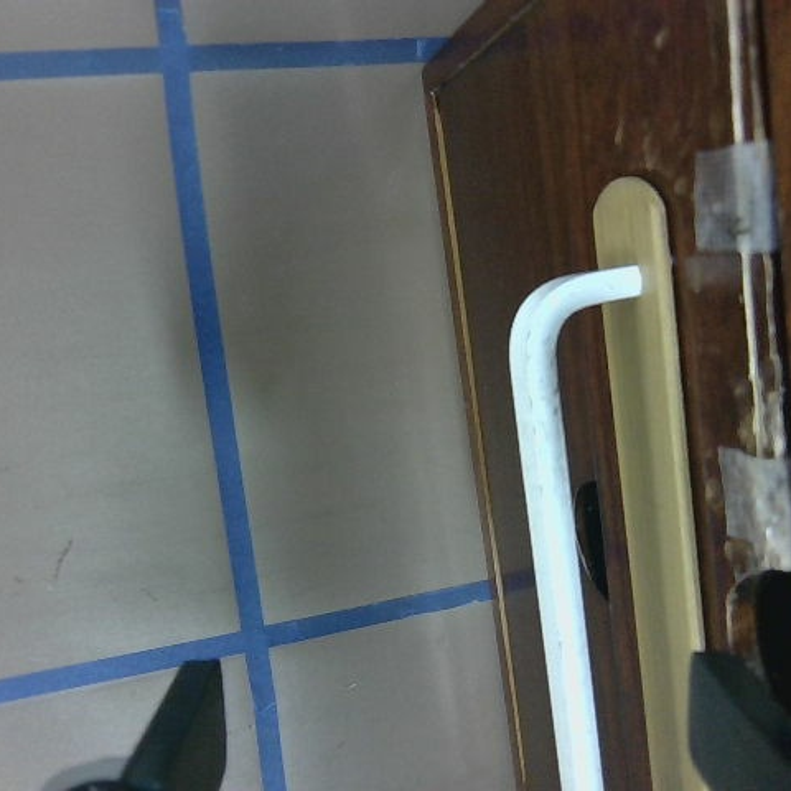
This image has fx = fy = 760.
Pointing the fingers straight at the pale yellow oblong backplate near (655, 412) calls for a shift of five centimetres right and five centimetres up.
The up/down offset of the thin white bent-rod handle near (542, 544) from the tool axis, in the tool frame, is two centimetres up.
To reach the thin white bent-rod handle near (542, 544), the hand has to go right.
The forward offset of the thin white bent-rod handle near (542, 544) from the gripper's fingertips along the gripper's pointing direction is three centimetres.
